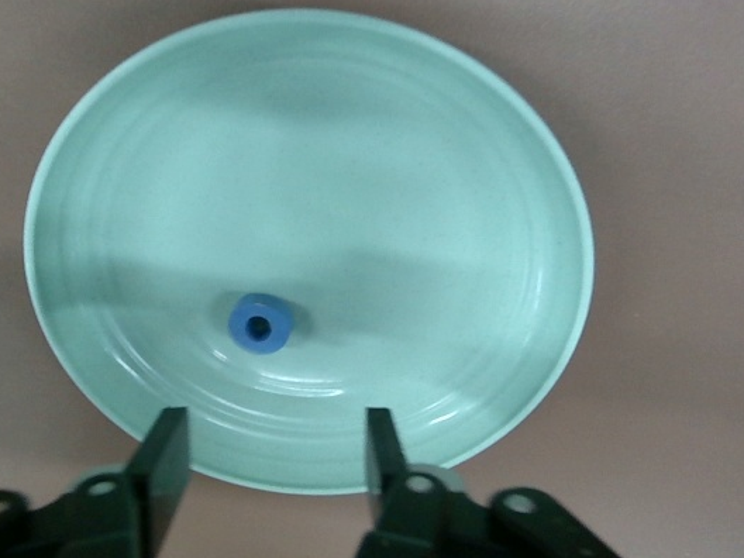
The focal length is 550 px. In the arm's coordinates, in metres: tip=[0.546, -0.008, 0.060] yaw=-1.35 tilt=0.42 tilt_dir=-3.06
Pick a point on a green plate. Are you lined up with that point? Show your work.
Green plate: pixel (329, 162)
Going straight down, the gripper lands at: (292, 310)
Gap right in the picture ≈ 0.014 m
Gap up in the picture ≈ 0.061 m
Picture right, in the arm's axes = (cos(yaw), sin(yaw)) = (cos(-1.35), sin(-1.35)) = (0.219, -0.976)
Picture up, in the arm's axes = (-sin(yaw), cos(yaw)) = (0.976, 0.219)
Move = gap right × picture right + gap up × picture up = 0.014 × (0.219, -0.976) + 0.061 × (0.976, 0.219) = (0.063, 0.000) m
Goal = tip + move = (0.546, -0.008) + (0.063, 0.000) = (0.609, -0.008) m
Length of the move = √(0.063² + 0.000²) = 0.063 m
Lined up (within 0.02 m)? 0.063 ≥ 0.02, so no
